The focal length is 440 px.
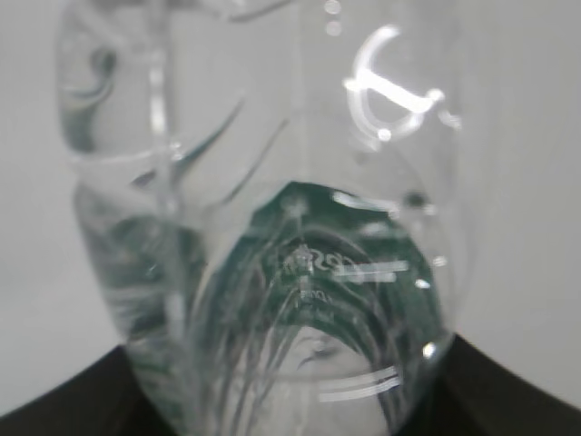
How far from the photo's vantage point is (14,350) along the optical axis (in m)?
0.239

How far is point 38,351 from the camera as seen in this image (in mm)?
256

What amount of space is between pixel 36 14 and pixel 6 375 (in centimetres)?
18.9

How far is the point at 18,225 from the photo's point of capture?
0.235 metres

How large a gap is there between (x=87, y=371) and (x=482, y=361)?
69 mm

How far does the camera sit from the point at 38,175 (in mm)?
244

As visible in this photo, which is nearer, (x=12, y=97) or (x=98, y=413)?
(x=98, y=413)

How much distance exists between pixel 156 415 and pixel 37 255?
20.9 centimetres

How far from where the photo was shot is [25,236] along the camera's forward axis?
9.46 inches

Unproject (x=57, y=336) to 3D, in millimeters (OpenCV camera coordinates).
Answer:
(-141, 81, 270)

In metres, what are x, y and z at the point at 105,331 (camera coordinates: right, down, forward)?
(-0.131, 0.091, 0.315)

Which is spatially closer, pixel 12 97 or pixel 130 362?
pixel 130 362

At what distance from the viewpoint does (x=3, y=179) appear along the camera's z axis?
0.223 meters

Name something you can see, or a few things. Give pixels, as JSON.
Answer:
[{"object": "bottle", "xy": [272, 228]}]

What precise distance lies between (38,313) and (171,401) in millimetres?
209

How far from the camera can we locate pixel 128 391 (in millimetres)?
70

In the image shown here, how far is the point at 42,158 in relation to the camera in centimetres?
24.4

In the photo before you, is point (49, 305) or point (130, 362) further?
point (49, 305)
